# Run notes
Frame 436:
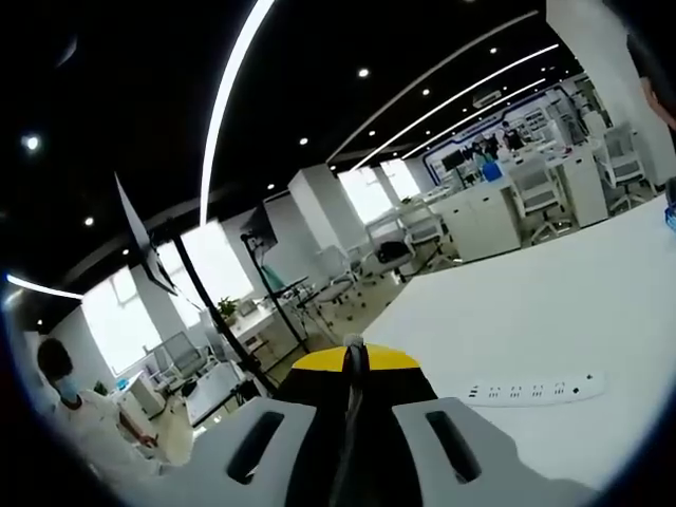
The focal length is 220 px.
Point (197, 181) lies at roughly 2.92 m from the camera.
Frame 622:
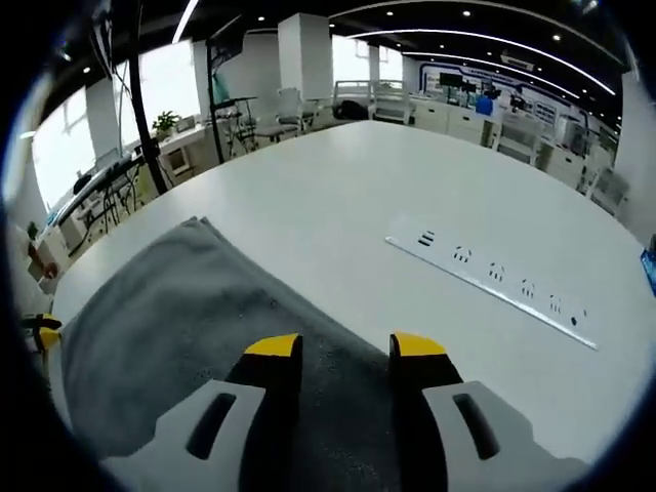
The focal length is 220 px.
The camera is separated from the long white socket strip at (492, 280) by 0.17 m.
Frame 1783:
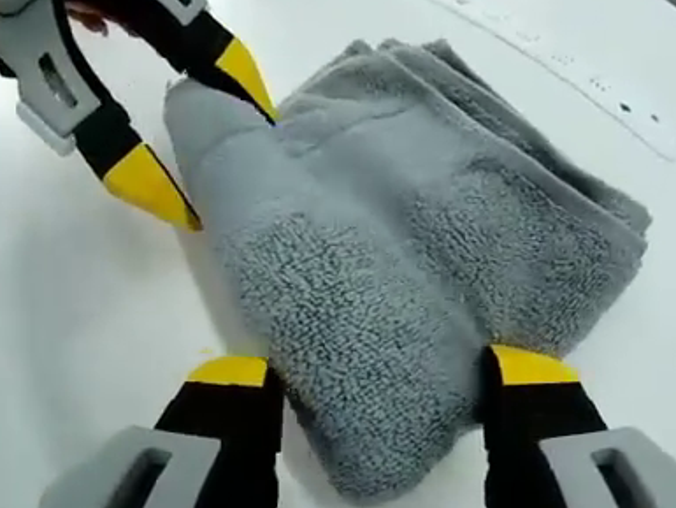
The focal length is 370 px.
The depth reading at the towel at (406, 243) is 0.13 m.
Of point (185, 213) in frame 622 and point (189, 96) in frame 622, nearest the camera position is point (185, 213) in frame 622.
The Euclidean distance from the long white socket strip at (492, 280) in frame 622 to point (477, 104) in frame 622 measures 3.27 m.
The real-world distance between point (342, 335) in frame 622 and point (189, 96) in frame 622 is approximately 4.92 m.
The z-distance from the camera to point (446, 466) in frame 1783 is 0.13 m.
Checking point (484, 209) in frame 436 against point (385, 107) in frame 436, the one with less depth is point (484, 209) in frame 436.
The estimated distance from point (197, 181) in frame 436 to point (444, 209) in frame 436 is 3.70 m.
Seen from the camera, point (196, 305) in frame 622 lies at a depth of 0.16 m.
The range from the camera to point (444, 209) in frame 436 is 2.53 m.
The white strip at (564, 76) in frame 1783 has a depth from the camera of 0.24 m.
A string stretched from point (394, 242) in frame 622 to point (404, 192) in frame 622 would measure 0.12 m.
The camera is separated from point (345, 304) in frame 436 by 3.77 m.
